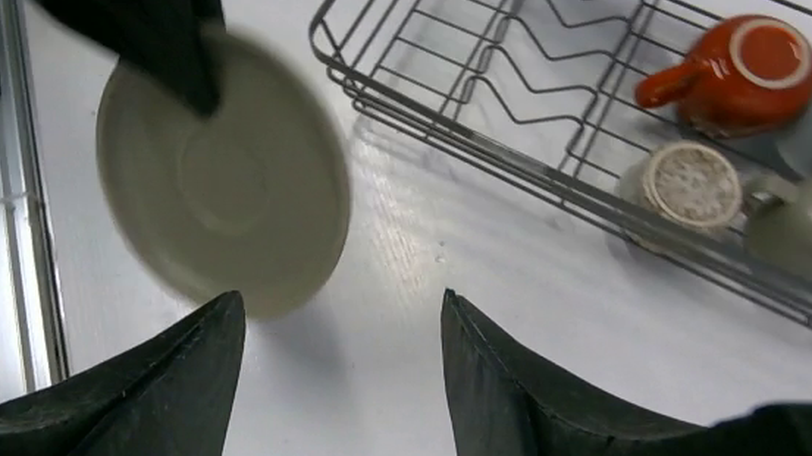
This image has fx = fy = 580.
Suppose the picture were reflected as in a mirror. Where would the gripper sit relative to the mug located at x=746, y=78, left or right? Right
Were the mug exchanged with an item placed at the very middle of the picture, in which direction, left or right, would the item be carried? Right
